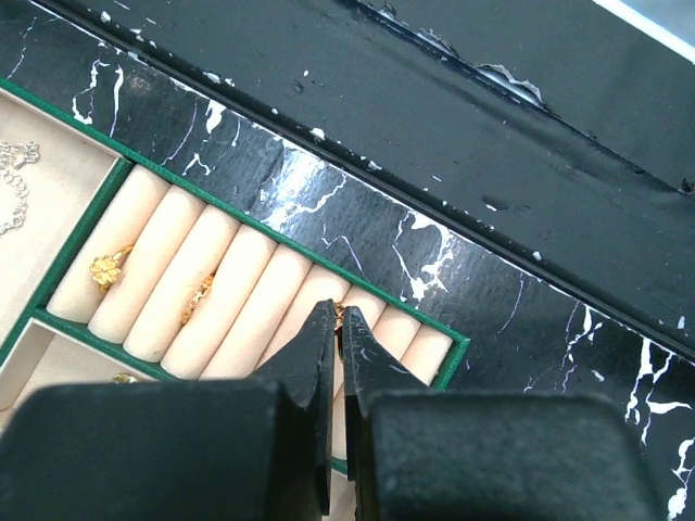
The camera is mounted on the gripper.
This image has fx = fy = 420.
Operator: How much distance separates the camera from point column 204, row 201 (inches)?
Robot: In this image, the depth of point column 204, row 201 is roughly 6.3 inches.
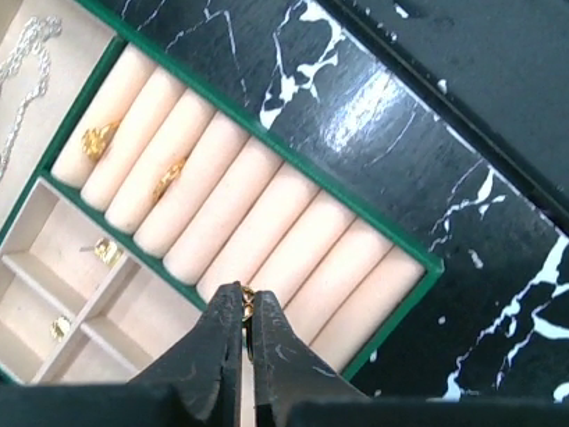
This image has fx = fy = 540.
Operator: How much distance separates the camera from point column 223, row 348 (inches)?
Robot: In this image, the depth of point column 223, row 348 is roughly 3.9 inches.
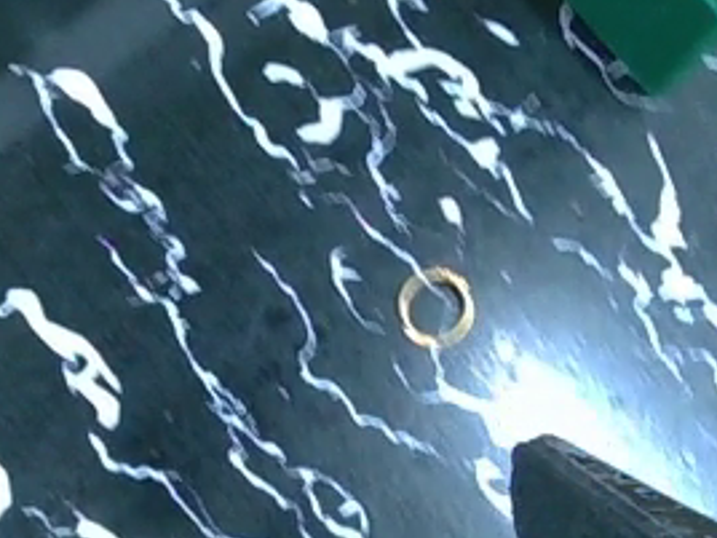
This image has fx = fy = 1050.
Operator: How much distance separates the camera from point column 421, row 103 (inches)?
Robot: In this image, the depth of point column 421, row 103 is roughly 13.2 inches.
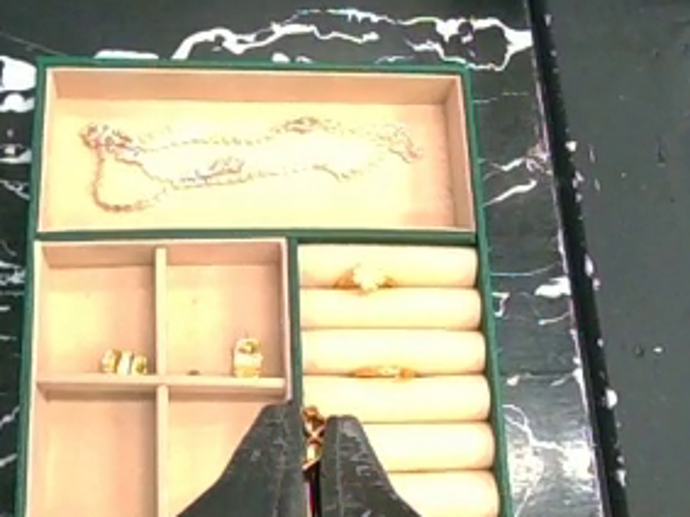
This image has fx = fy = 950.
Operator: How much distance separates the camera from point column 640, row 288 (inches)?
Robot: In this image, the depth of point column 640, row 288 is roughly 14.0 inches.
